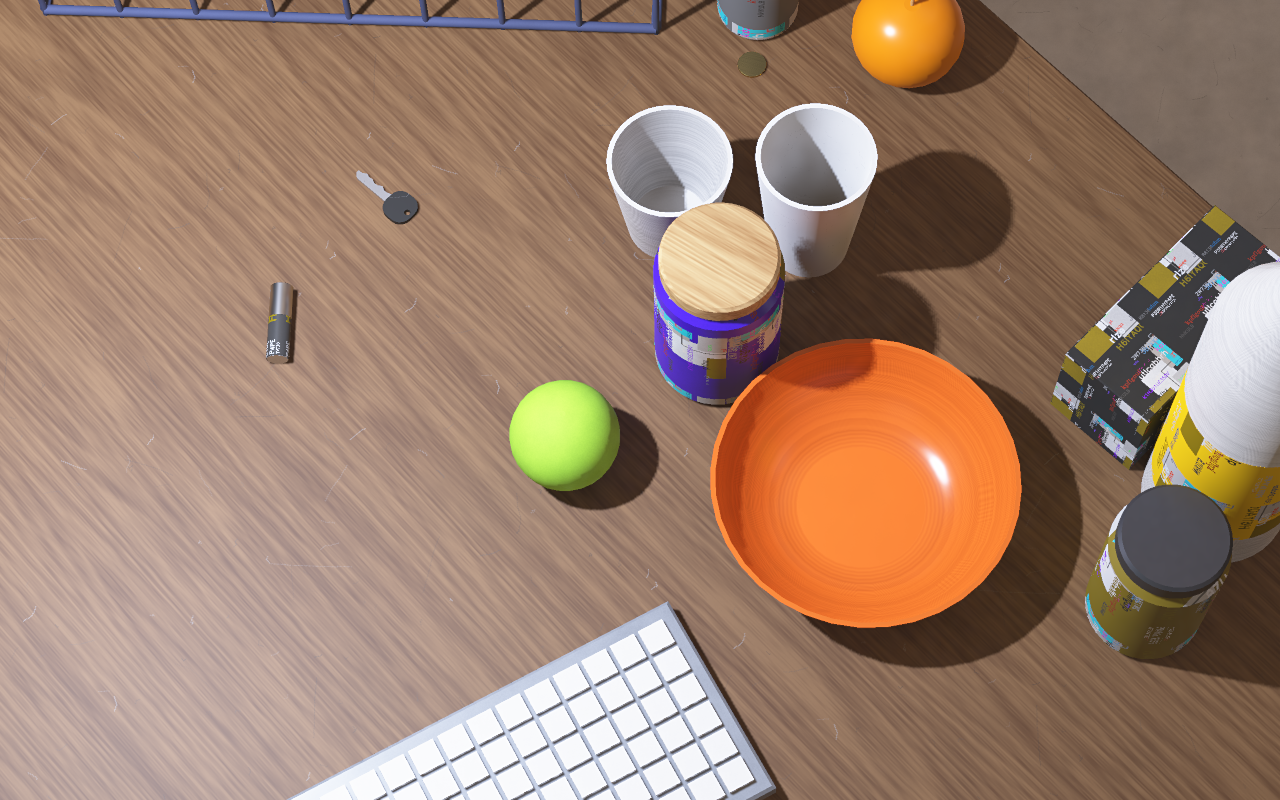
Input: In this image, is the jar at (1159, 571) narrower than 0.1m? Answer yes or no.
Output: yes
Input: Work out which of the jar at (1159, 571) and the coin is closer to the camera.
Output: the jar
